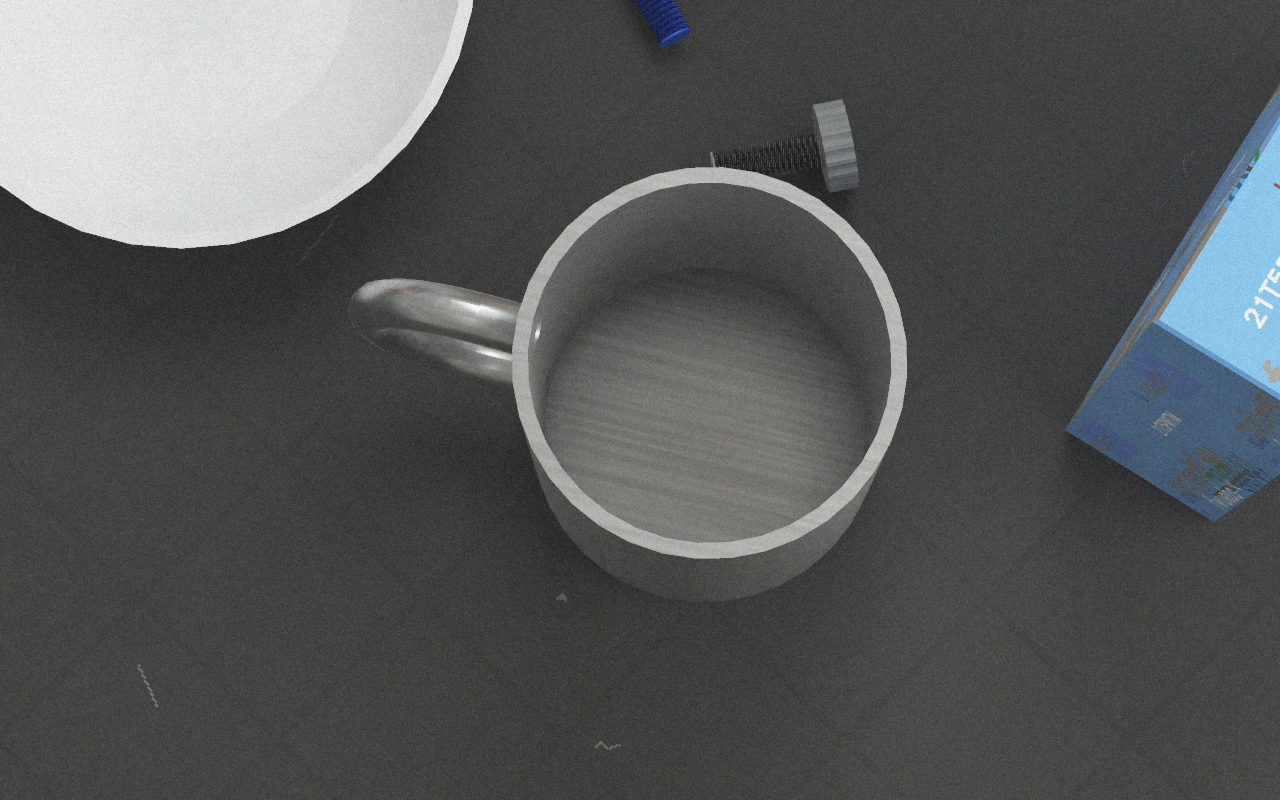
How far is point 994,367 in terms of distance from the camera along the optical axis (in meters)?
0.887

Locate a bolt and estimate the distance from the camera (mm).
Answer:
(805, 151), 881 mm

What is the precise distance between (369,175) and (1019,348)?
0.145 meters

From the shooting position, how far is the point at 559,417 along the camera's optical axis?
882 mm

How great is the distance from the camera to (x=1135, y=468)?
877mm

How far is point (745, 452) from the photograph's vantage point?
2.890 ft

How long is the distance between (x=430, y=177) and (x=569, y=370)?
52mm

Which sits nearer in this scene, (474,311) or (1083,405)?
(474,311)

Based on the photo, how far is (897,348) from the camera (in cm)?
77.8

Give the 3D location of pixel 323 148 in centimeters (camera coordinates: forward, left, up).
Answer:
(87.9, 6.7, 5.4)

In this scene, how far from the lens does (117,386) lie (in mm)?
888

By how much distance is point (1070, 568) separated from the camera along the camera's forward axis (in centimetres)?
88.1

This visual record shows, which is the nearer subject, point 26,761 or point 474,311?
point 474,311

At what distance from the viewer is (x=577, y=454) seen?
2.891 ft

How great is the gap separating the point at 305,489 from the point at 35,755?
0.080m

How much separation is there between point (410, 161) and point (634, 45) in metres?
0.055

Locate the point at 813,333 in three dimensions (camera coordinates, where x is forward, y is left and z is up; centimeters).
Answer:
(88.4, -3.7, 1.4)
